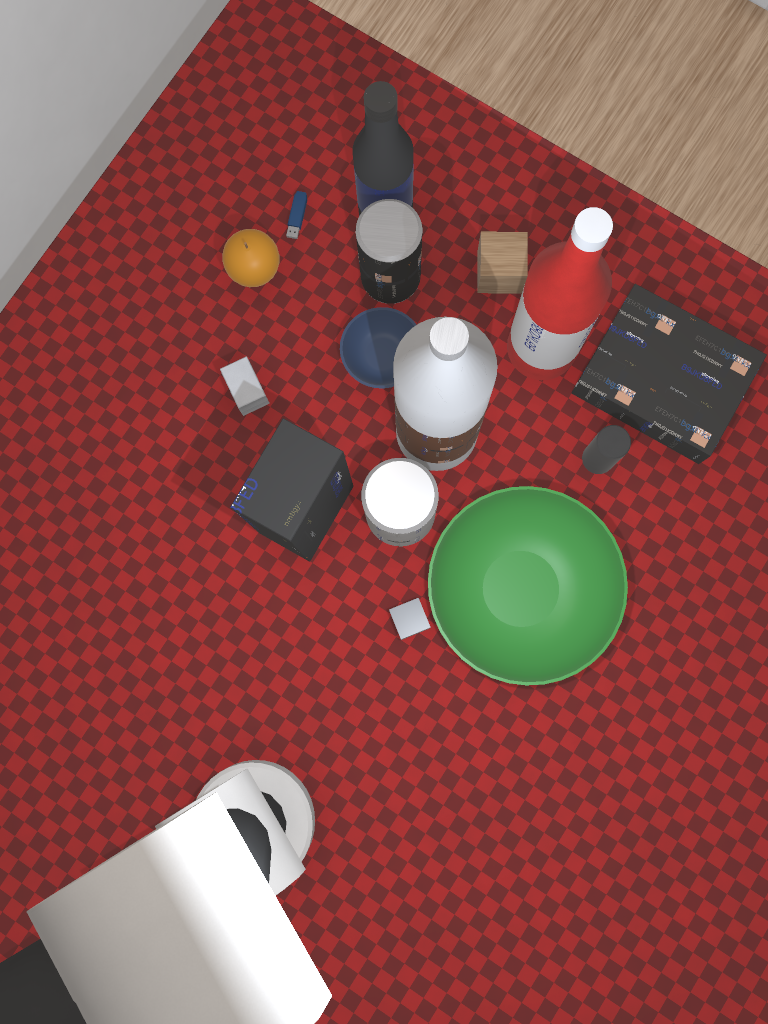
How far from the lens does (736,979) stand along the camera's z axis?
3.192 ft

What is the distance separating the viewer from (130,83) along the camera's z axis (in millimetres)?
1155

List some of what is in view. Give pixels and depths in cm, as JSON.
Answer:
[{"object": "cube", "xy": [409, 618], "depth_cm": 100.2}, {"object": "bowl", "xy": [374, 345], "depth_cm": 107.6}]

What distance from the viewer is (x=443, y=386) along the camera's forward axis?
0.799 meters

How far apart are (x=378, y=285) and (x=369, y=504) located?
0.250 metres

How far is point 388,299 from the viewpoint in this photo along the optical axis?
107.0cm

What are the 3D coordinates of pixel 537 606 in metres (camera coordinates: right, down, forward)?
(0.160, 0.099, 1.029)

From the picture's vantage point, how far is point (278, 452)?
0.882 m

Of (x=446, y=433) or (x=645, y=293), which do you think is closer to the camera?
(x=446, y=433)

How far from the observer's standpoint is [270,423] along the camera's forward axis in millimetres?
1069

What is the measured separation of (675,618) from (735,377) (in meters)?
0.257

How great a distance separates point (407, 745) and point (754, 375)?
0.524 metres

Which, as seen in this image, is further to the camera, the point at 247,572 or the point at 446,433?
the point at 247,572

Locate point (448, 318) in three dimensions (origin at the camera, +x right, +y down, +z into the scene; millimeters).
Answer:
(50, -149, 759)

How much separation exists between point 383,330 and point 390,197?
0.143 meters

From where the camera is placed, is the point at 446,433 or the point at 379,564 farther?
the point at 379,564

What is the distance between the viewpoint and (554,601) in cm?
102.9

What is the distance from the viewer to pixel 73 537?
3.462 feet
